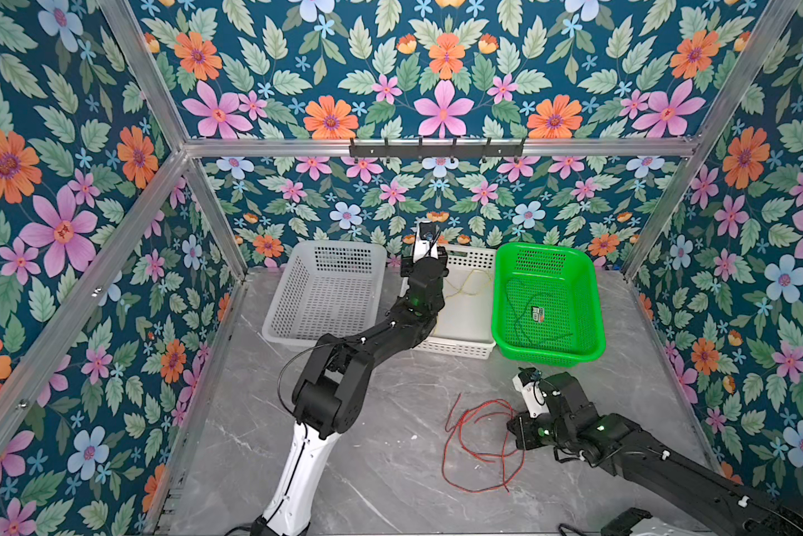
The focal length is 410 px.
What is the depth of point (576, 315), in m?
1.110
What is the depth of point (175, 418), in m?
0.956
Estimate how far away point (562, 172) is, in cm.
102.0
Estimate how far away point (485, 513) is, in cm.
80.7
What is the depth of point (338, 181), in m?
1.030
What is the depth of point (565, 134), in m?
0.939
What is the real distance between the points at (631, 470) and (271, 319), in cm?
79.9
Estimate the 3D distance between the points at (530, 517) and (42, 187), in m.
1.012
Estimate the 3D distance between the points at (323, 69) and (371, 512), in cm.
89.3
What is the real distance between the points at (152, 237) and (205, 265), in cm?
21.8
